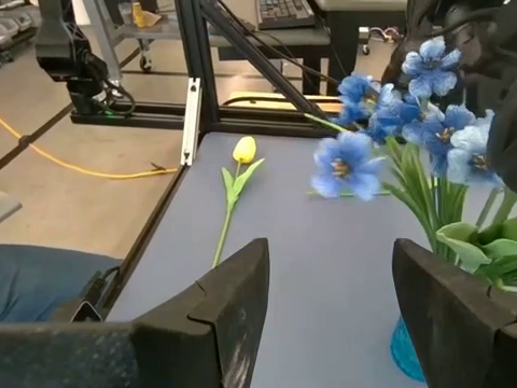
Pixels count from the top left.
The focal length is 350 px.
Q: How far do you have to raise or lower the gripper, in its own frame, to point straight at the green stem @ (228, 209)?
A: 5.6 inches down
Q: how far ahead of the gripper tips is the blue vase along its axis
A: about 6.5 inches
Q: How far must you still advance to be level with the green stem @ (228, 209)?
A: about 14.7 inches
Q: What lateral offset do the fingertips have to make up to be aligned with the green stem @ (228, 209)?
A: 4.5 inches left
